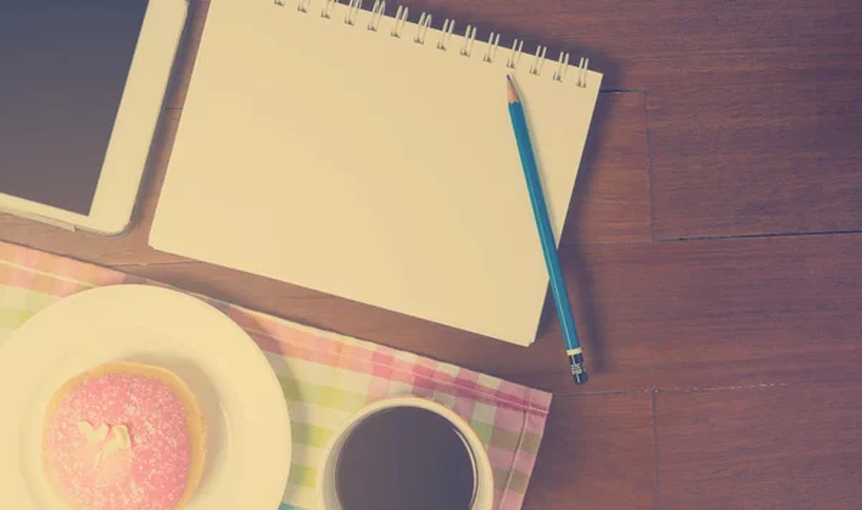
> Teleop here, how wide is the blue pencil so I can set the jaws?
Just about 0.3 in.
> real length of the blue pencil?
About 7.2 in, I think.
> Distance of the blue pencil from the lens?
The blue pencil sits about 24.0 in away.
